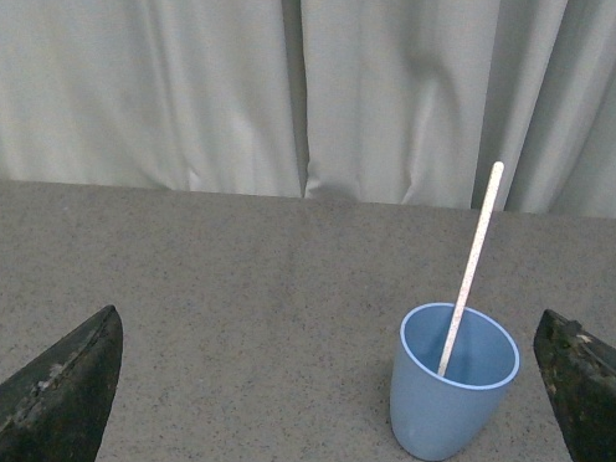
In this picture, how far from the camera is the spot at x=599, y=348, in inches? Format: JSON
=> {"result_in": 3.4}
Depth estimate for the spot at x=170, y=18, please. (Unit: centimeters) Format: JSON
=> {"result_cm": 55.3}
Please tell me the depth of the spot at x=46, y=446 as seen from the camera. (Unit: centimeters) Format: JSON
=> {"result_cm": 6.9}
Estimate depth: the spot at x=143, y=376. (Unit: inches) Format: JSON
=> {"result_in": 16.3}
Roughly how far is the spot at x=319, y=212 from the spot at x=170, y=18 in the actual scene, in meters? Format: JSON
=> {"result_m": 0.304}
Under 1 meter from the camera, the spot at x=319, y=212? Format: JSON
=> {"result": true}
